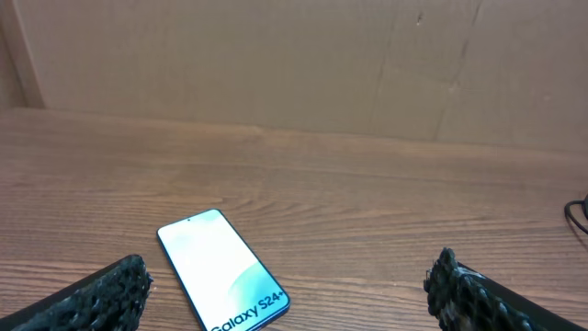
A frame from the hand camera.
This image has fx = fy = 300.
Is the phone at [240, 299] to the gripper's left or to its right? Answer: Left, that's it.
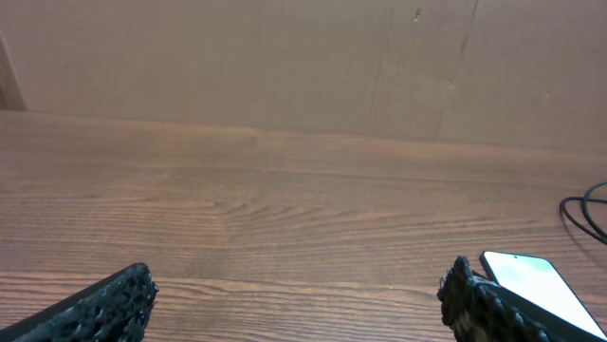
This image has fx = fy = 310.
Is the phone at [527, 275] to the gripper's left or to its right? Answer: Right, that's it.
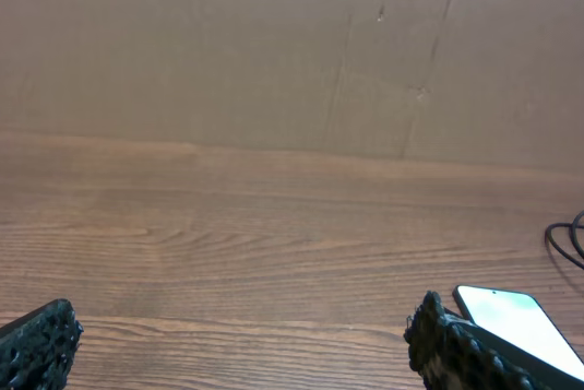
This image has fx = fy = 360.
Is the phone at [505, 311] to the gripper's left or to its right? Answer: Right, that's it.
